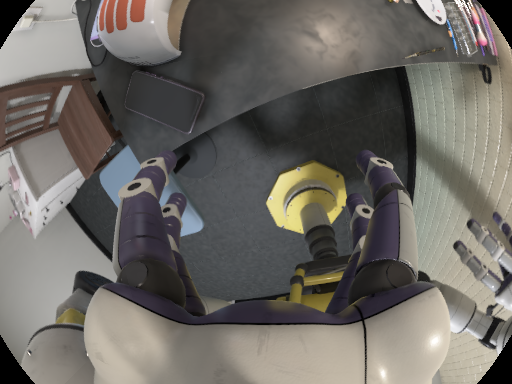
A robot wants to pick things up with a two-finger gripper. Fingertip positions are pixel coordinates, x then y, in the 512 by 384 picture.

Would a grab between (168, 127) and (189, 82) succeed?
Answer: Yes

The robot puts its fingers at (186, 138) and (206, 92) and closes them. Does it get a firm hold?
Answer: No

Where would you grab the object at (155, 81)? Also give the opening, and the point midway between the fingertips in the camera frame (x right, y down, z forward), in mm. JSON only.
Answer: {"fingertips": [[155, 122], [170, 76]], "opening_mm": 90, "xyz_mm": [-166, -162, 251]}

